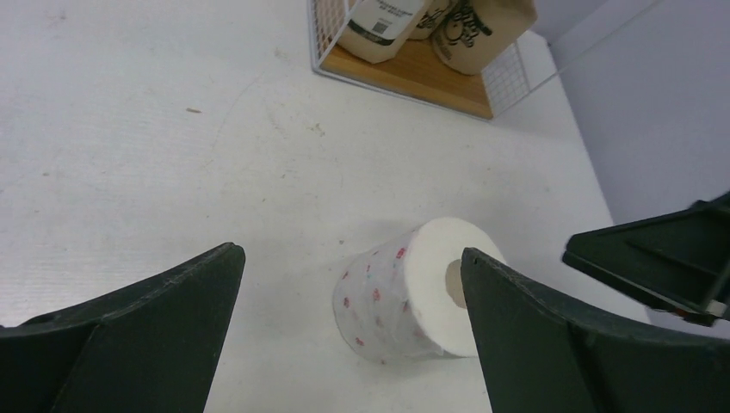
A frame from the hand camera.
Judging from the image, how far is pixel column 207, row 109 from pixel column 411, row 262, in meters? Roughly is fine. Approx. 0.24 meters.
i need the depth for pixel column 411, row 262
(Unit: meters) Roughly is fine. Approx. 0.26 meters.
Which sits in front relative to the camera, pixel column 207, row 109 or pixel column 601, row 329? Pixel column 601, row 329.
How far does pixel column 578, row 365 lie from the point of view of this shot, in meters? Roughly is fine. Approx. 0.07 meters.
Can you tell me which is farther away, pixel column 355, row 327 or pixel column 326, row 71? Pixel column 326, row 71.
